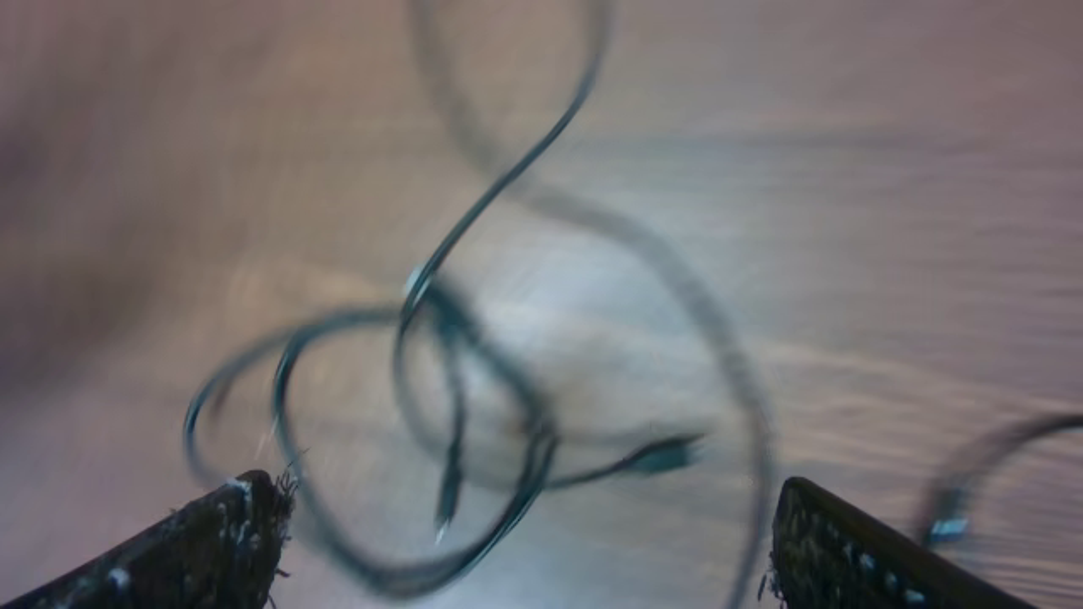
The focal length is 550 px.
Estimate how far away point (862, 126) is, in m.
0.28
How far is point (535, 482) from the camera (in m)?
0.28
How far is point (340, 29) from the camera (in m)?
0.31
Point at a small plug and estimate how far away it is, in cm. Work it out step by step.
Pixel: (667, 455)
Endpoints: (629, 464), (693, 448)
Size in the image = √((693 - 629)² + (464 - 448)²) = 66 px
Physical size ≈ 3.3 cm
Distance = focal length × physical size / size in the image = 550 × 3.3 / 66 = 27.5 cm
